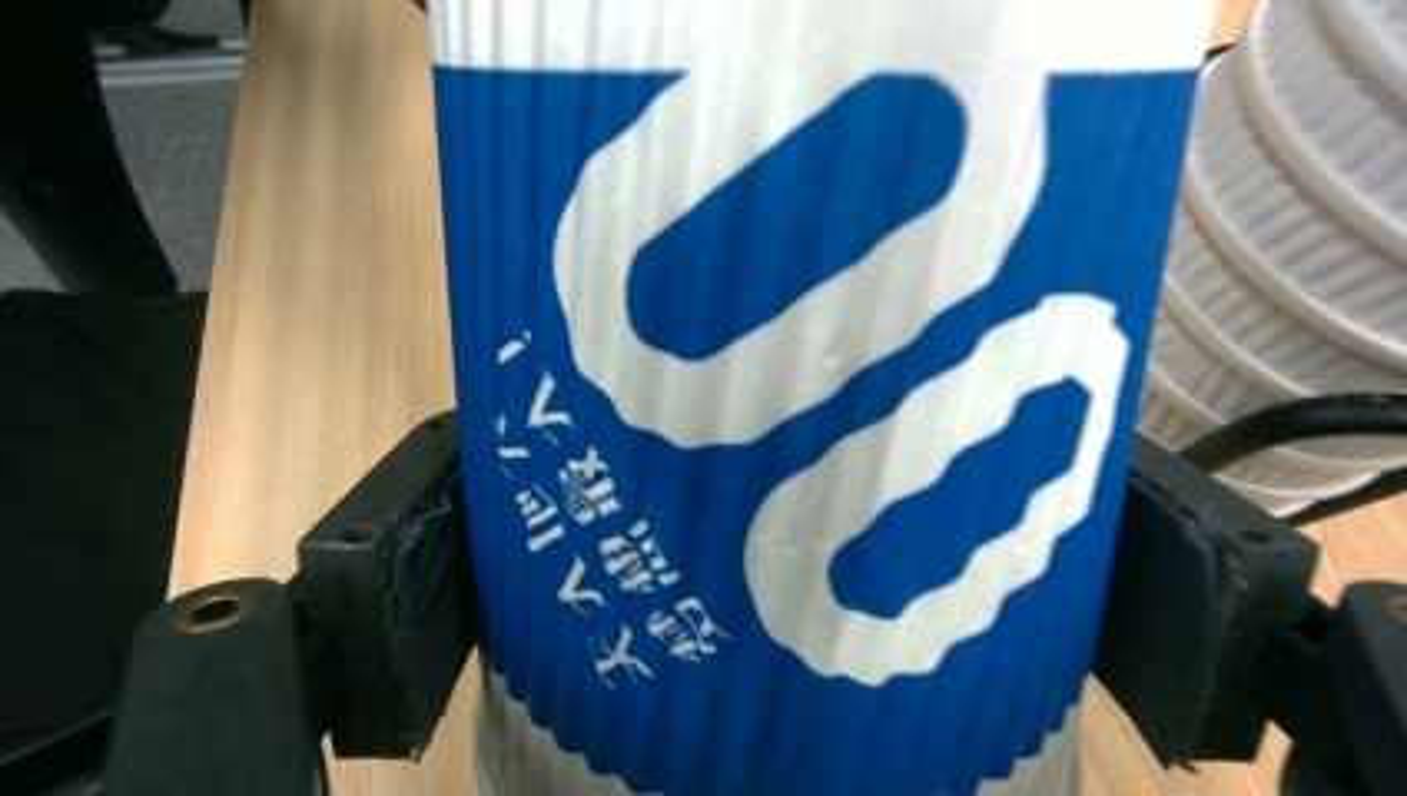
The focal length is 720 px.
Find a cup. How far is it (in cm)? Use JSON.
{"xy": [798, 399], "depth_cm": 4.9}
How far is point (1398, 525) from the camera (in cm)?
24.0
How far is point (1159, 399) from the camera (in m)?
0.138
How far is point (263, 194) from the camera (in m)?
0.271
